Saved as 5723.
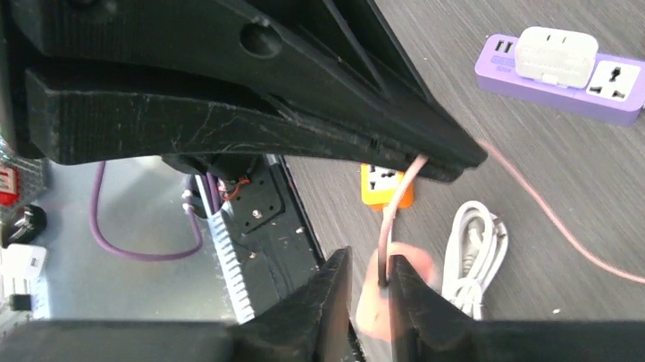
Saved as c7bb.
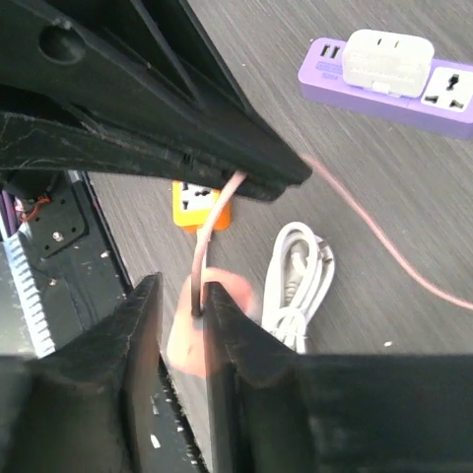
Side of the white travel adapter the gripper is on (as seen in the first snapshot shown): left
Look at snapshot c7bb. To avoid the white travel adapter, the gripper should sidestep left.
